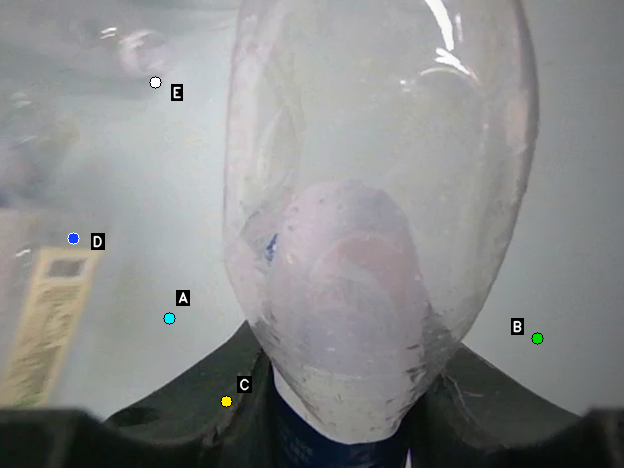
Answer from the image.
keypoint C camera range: 8 cm
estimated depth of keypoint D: 43 cm
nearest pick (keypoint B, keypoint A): Keypoint B
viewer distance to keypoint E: 45 cm
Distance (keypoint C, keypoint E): 41 cm
